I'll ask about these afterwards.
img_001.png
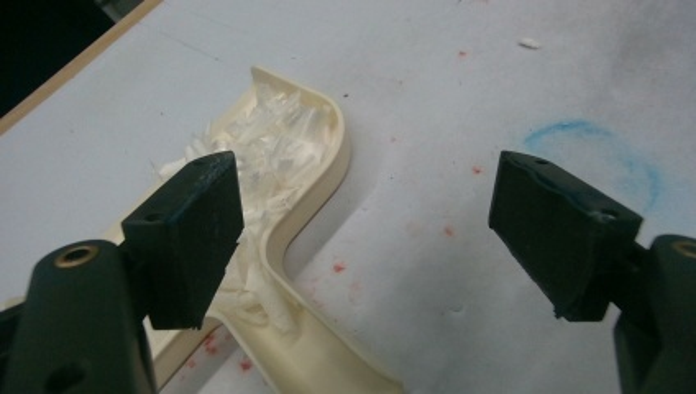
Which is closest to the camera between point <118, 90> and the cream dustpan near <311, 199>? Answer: the cream dustpan near <311, 199>
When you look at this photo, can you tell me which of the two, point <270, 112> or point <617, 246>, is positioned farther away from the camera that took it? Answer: point <270, 112>
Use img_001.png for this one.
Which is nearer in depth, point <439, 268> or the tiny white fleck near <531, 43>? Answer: point <439, 268>
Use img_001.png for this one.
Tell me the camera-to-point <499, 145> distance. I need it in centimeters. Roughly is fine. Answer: roughly 15 cm
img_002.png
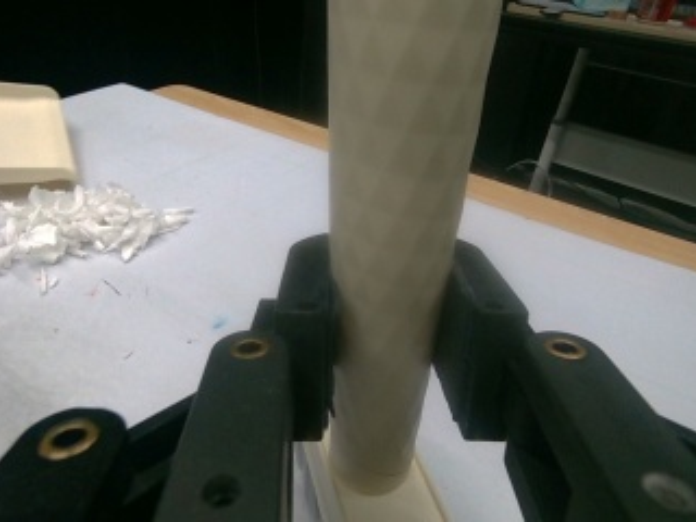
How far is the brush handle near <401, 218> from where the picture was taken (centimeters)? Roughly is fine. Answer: roughly 8 cm
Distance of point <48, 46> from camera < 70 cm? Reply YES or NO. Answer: NO
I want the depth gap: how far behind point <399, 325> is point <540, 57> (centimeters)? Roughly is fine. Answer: roughly 147 cm
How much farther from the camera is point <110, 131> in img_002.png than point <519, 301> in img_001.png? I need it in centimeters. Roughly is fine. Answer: 42 cm
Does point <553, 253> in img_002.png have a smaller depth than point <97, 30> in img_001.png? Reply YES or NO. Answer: YES
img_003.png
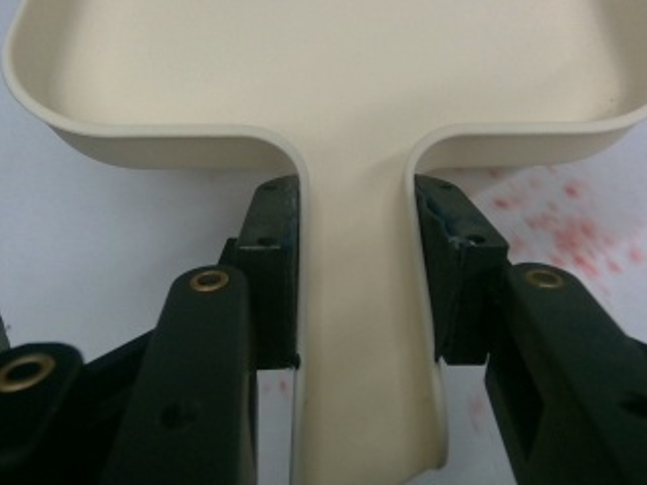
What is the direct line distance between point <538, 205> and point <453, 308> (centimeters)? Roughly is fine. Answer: roughly 9 cm
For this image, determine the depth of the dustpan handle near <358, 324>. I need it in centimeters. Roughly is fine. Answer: roughly 9 cm
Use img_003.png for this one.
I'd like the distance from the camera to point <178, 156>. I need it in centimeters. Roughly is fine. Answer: roughly 11 cm
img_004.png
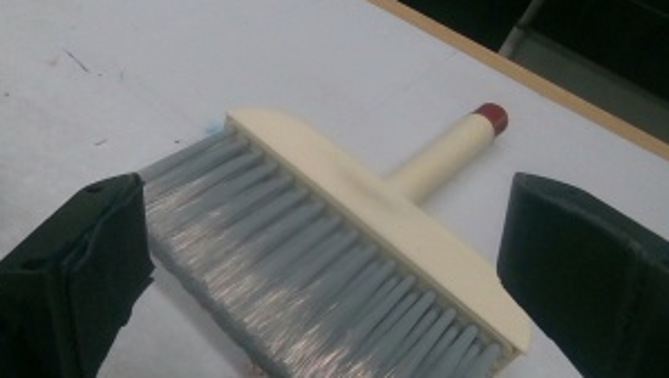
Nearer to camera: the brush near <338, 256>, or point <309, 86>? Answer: the brush near <338, 256>
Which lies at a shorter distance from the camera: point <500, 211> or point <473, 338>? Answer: point <473, 338>
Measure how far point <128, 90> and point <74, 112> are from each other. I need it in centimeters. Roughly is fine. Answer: roughly 3 cm
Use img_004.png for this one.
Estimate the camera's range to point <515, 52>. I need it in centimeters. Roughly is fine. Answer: roughly 164 cm
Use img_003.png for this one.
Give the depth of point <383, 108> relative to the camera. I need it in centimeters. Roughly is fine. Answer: roughly 12 cm
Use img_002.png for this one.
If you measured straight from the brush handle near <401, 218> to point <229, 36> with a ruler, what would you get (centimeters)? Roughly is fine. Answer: roughly 163 cm
